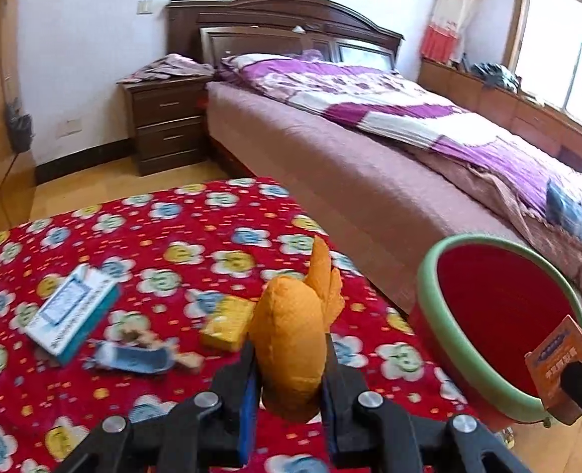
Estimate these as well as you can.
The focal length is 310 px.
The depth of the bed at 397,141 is 39.1 inches.
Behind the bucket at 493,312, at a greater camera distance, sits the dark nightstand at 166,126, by 43.9 inches.
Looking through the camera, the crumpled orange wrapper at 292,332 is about 3.4 inches away.
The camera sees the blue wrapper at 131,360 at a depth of 7.6 inches.
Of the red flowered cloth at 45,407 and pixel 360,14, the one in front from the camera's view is the red flowered cloth at 45,407.
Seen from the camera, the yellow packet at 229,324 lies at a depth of 8.6 inches.
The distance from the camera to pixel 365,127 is 40.2 inches.
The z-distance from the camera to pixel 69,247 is 11.3 inches.
